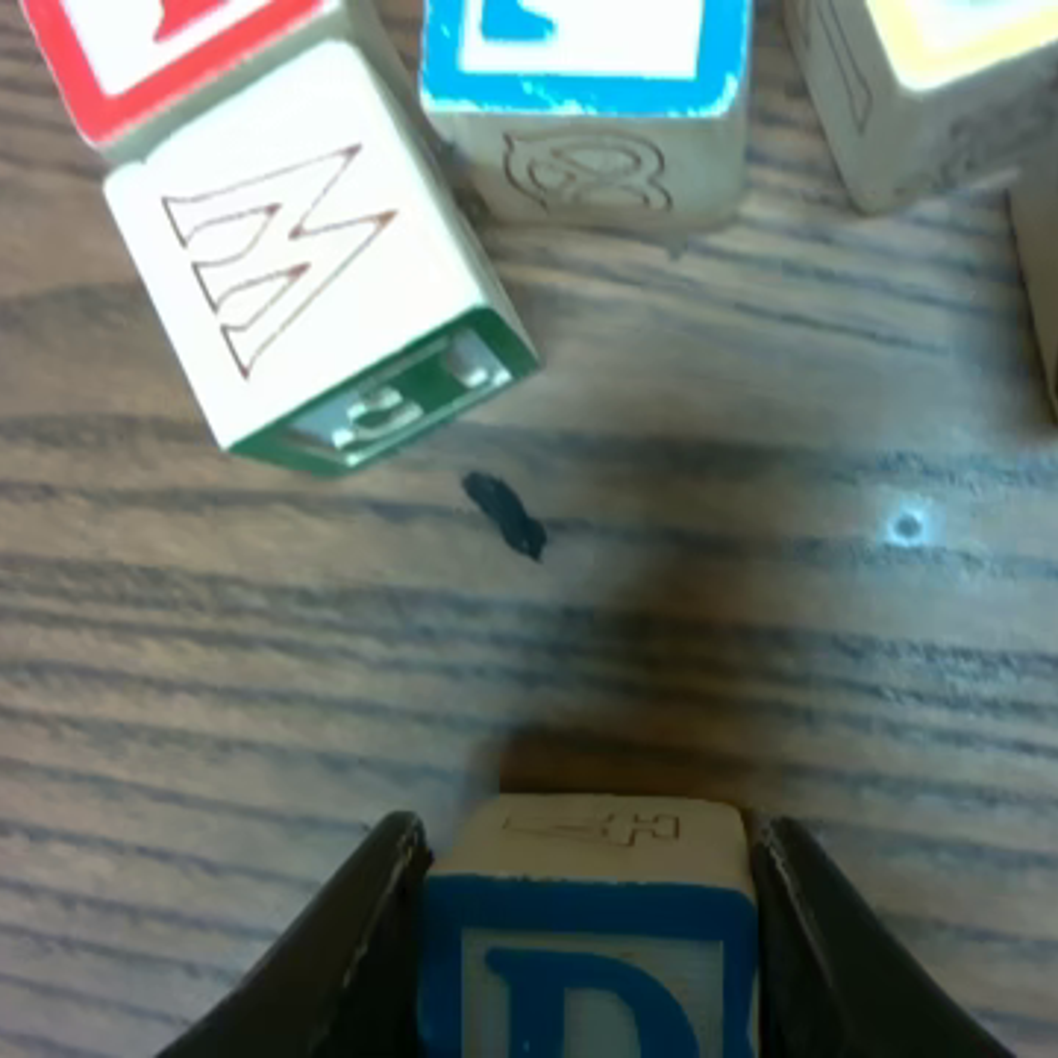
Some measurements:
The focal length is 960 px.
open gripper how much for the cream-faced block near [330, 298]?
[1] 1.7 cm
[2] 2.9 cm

[2]

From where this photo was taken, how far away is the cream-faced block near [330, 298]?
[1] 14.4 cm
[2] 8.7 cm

[2]

